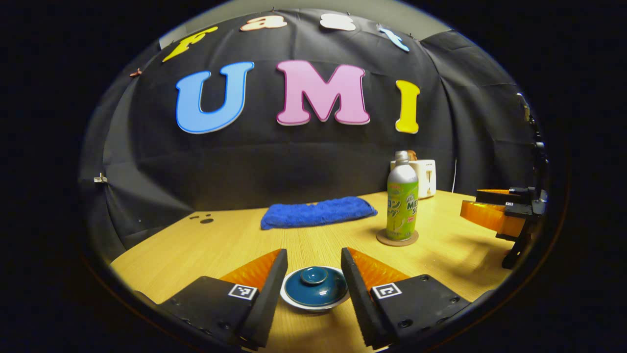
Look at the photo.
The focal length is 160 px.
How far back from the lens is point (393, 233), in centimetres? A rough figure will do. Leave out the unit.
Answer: 28
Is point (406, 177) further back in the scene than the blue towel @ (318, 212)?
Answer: no
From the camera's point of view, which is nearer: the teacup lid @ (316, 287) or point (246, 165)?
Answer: teacup lid @ (316, 287)
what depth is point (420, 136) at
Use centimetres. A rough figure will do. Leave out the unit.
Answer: 64
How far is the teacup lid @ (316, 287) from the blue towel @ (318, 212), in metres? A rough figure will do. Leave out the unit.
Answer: 0.39
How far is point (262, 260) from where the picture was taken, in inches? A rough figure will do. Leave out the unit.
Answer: 4
